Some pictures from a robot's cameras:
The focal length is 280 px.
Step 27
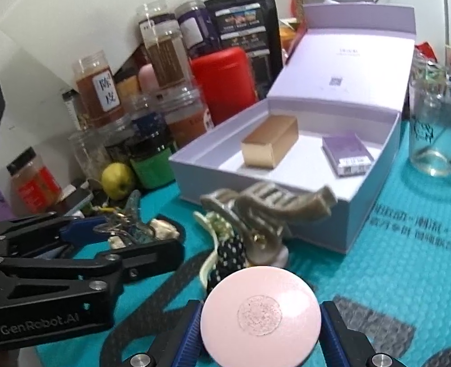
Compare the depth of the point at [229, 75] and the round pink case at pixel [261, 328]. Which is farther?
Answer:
The point at [229, 75].
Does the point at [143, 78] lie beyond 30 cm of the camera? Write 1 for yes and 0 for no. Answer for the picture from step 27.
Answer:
1
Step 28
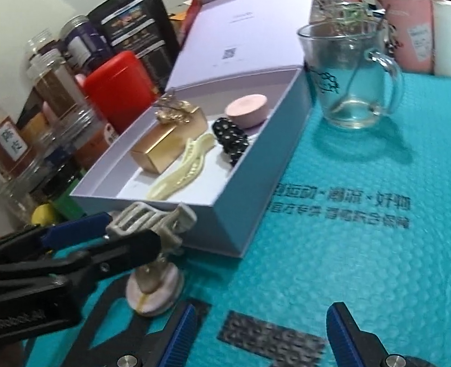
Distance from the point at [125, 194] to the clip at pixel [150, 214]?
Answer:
16.8 cm.
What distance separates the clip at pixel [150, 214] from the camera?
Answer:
19.8 cm.
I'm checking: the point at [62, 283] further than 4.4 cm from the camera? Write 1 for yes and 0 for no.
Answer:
1
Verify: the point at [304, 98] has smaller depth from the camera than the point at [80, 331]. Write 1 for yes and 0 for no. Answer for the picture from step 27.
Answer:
0
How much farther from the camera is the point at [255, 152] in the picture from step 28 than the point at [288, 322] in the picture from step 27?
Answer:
12.3 cm.
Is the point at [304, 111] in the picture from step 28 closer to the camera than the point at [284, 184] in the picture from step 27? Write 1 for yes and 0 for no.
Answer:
0
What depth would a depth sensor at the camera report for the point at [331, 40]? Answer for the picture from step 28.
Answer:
20.9 cm.
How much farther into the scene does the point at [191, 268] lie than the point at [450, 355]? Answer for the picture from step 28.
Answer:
12.5 cm.
